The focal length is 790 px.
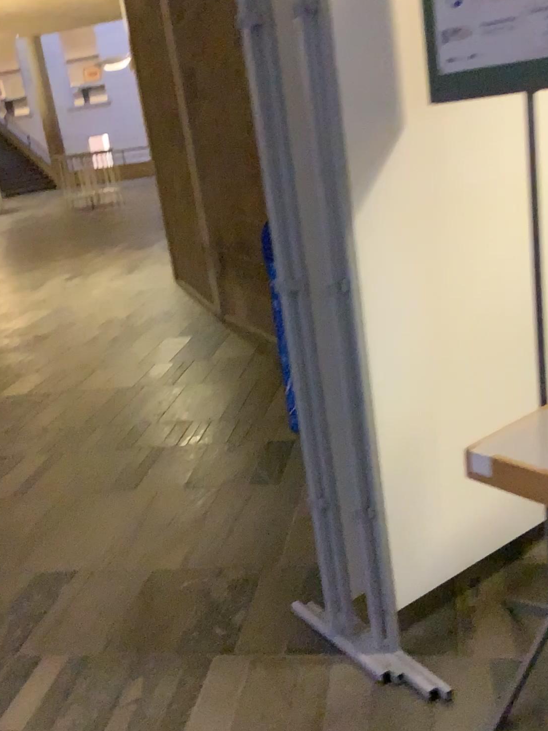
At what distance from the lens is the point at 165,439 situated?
3.81 m

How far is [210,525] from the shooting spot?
2.96 m

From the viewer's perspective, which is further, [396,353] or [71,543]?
[71,543]

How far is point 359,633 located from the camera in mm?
2179

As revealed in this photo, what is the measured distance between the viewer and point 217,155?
4981mm

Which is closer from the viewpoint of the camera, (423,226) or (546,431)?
(546,431)

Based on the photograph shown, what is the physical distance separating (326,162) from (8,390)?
3681 mm

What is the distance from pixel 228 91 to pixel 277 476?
2.52 meters

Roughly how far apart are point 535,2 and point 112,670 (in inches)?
77.4

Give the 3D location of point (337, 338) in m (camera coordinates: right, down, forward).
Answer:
(0.15, -0.07, 1.92)

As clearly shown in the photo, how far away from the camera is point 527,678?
1986mm

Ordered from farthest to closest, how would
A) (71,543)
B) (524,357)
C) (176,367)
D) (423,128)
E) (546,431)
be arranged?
(176,367), (71,543), (524,357), (423,128), (546,431)

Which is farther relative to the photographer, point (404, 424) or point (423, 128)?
point (404, 424)

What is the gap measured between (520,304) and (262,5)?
3.38 ft

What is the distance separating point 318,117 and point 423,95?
265 mm

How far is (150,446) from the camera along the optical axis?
12.3 feet

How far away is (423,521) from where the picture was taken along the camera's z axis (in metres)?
2.12

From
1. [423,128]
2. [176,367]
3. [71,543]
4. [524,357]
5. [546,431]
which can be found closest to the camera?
[546,431]

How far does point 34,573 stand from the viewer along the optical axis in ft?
9.22

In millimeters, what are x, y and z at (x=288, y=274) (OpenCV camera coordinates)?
(35, -217, 1895)

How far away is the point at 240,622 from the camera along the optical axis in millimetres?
2378

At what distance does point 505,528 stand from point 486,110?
1175 mm

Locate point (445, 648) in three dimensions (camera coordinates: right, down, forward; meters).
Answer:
(0.46, 0.76, 2.14)
